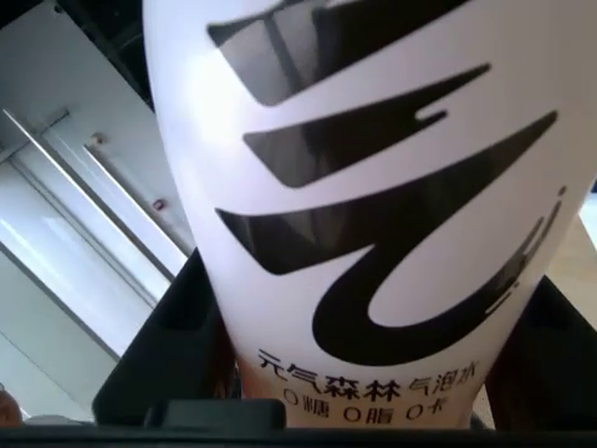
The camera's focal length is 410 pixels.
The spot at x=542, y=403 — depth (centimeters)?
Roughly 6.8 cm from the viewpoint.
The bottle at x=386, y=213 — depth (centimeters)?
Roughly 5.1 cm from the viewpoint.
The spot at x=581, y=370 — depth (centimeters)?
Roughly 7.0 cm from the viewpoint.
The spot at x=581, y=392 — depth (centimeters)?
Roughly 6.6 cm from the viewpoint.
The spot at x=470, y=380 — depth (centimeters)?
Roughly 7.7 cm from the viewpoint.
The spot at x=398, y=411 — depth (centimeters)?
Roughly 7.7 cm from the viewpoint.
